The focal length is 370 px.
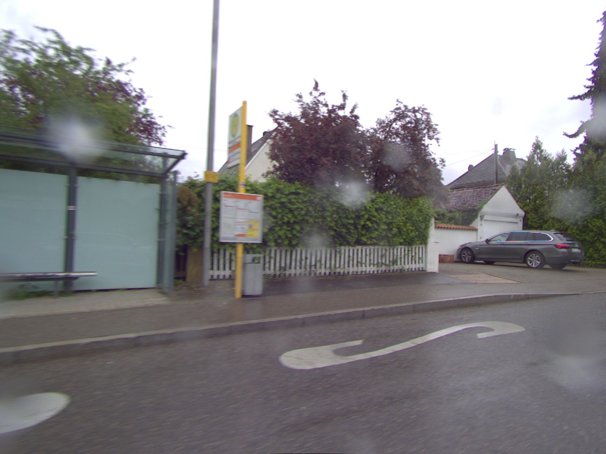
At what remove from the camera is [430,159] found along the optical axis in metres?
11.9

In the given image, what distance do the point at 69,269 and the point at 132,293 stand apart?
109cm

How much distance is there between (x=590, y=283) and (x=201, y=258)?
10427 millimetres

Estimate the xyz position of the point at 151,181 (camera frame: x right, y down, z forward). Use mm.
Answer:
(-2985, -861, 7441)

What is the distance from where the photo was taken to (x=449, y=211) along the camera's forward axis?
19.9 meters

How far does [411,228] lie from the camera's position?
1030 centimetres

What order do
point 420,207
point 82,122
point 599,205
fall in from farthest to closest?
point 599,205
point 420,207
point 82,122

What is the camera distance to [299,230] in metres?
8.89

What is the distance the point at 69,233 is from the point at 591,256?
68.3ft

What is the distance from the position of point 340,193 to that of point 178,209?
3937 mm

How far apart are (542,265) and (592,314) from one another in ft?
29.1

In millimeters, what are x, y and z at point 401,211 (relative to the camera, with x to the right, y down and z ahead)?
(2696, -417, 10156)

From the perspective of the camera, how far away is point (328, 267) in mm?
9392

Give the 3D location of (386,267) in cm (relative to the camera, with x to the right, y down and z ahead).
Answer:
(231, 107, 1017)

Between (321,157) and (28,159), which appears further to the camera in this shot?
(321,157)

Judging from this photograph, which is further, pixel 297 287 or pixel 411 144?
pixel 411 144

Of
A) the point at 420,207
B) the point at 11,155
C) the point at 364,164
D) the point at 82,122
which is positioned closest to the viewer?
the point at 11,155

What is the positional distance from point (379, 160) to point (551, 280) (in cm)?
605

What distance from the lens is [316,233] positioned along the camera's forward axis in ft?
29.9

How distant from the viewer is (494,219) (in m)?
19.4

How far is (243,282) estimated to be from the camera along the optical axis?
257 inches

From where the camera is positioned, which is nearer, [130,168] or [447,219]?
[130,168]

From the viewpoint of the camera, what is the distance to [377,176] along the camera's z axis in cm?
1038
